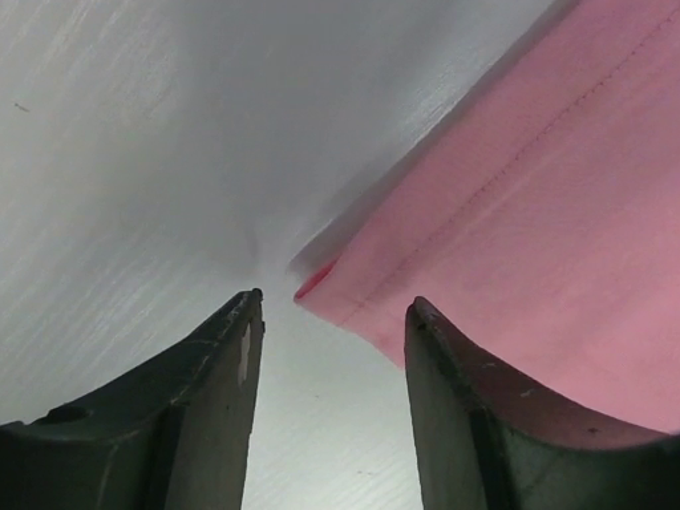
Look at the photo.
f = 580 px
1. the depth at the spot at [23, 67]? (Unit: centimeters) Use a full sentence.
The spot at [23, 67] sits 12.6 cm from the camera.
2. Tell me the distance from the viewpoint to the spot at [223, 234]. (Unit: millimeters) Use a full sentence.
The spot at [223, 234] sits 150 mm from the camera.
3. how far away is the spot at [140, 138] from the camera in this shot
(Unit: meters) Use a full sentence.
The camera sees the spot at [140, 138] at a depth of 0.136 m.
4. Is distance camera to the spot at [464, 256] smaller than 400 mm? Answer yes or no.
Yes
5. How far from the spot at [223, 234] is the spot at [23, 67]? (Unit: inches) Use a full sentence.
As the crow flies, the spot at [23, 67] to the spot at [223, 234] is 2.4 in.
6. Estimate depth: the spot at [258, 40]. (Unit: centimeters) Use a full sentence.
Along the camera's viewing axis, the spot at [258, 40] is 12.5 cm out.
